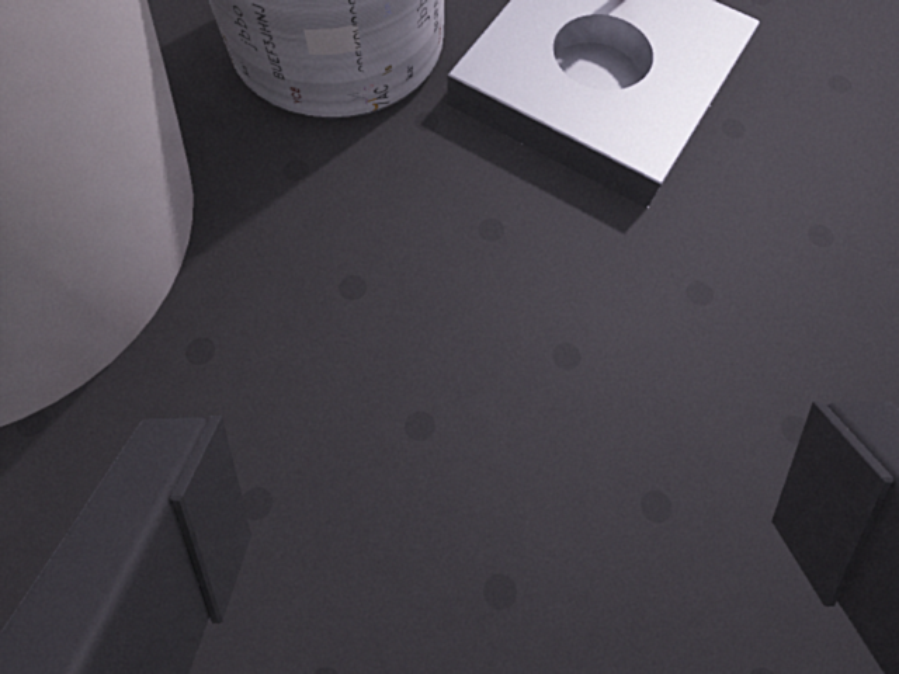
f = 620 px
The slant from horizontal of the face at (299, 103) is 90°.
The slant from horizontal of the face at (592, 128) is 0°.
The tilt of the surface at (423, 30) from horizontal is 90°.
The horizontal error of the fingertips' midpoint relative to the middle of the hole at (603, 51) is 15 cm.
